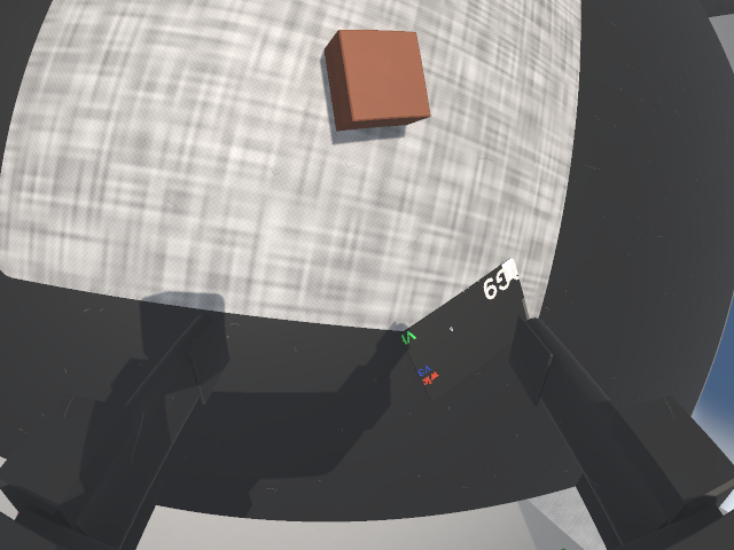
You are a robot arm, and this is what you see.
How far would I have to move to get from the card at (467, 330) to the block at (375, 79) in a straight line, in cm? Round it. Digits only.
15
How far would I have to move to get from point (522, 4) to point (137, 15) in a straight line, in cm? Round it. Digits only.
23
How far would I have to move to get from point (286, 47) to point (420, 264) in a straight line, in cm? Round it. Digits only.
13
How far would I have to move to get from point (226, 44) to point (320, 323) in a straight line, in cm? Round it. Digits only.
14
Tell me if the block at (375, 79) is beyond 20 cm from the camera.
No.
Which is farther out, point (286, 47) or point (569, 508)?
point (569, 508)
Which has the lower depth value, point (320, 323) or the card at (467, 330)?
point (320, 323)
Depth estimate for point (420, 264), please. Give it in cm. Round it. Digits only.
19
